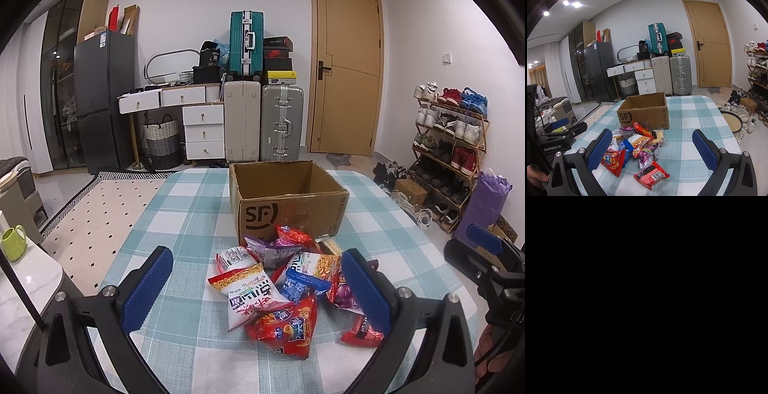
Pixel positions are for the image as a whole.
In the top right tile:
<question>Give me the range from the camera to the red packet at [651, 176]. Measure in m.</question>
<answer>0.176 m</answer>
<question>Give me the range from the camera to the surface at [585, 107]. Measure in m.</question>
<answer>2.291 m</answer>
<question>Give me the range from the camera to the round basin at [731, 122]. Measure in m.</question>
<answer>0.477 m</answer>
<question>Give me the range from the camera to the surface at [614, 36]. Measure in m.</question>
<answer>2.062 m</answer>
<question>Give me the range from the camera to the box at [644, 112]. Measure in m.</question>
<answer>0.355 m</answer>
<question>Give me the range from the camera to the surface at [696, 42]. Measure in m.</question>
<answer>1.657 m</answer>
